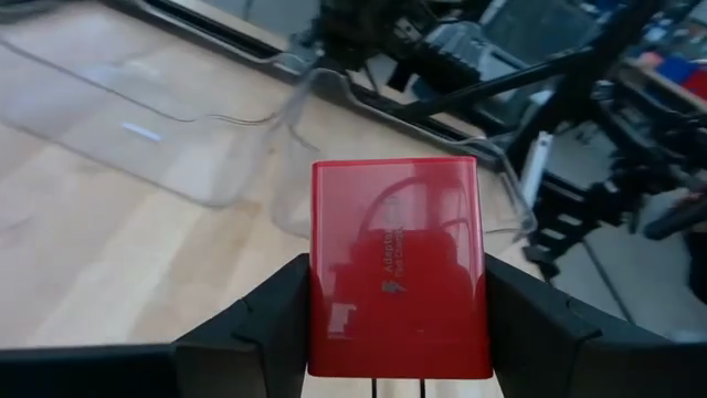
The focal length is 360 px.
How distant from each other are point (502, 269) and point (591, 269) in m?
2.59

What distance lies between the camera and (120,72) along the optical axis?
427mm

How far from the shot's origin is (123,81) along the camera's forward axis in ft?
1.37

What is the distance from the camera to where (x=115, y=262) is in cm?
26.5

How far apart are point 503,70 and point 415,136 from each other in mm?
526

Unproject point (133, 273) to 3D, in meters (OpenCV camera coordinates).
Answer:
(-0.167, 0.053, 0.265)

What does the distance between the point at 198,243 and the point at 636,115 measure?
83.3 centimetres

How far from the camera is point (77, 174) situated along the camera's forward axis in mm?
305

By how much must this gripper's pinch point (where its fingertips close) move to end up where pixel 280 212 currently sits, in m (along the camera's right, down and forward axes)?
(-0.087, -0.009, 0.253)

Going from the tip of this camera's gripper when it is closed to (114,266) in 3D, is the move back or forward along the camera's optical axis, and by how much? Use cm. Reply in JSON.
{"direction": "forward", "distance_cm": 15.3}

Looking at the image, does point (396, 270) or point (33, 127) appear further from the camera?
point (33, 127)

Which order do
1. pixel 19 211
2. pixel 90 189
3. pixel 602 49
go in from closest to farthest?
pixel 19 211 → pixel 90 189 → pixel 602 49

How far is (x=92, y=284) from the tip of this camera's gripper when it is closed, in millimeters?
243

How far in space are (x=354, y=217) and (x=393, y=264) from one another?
16mm

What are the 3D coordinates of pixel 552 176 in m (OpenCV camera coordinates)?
(0.396, -0.053, 0.717)

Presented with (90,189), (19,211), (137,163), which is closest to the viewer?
(19,211)

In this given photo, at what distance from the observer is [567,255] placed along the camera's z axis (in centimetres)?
76.6

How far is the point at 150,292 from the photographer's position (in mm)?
261

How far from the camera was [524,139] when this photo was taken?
0.62 metres

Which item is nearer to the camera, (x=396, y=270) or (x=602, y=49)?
(x=396, y=270)

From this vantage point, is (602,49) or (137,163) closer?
(137,163)

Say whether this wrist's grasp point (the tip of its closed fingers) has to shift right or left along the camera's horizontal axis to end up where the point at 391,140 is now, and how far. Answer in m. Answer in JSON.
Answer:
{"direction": "right", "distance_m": 0.047}

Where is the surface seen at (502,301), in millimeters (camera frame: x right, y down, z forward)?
(34, 23, 83)

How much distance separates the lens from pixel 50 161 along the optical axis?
30.2cm

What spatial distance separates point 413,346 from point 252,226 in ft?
0.92

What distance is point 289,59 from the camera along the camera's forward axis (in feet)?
1.94

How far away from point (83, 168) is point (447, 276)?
34.8 centimetres
